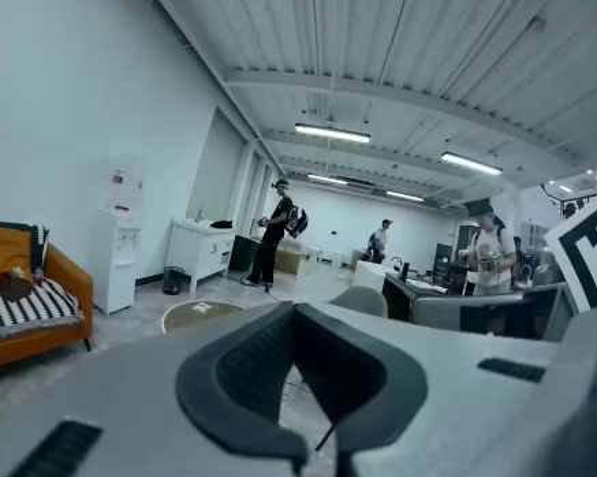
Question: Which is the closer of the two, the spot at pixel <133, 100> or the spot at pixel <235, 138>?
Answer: The closer one is the spot at pixel <133, 100>.

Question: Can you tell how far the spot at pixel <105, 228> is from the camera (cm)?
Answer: Somewhere near 127 centimetres.

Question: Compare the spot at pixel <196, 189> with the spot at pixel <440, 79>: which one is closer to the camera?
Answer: The spot at pixel <440, 79> is closer to the camera.

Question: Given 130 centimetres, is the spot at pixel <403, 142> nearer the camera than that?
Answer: nope

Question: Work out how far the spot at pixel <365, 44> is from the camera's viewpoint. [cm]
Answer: Its depth is about 142 centimetres.

